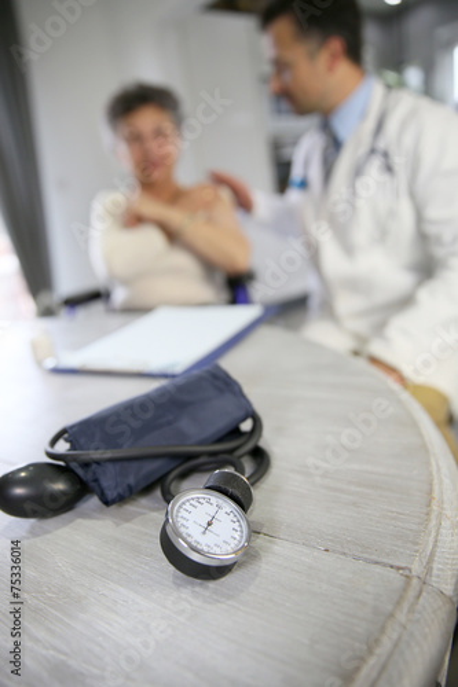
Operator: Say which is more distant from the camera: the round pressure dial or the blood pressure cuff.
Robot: The blood pressure cuff is the farther one.
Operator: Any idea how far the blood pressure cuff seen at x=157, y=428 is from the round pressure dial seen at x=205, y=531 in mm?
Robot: 109 mm
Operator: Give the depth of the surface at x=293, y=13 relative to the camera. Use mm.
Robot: It's about 899 mm away.
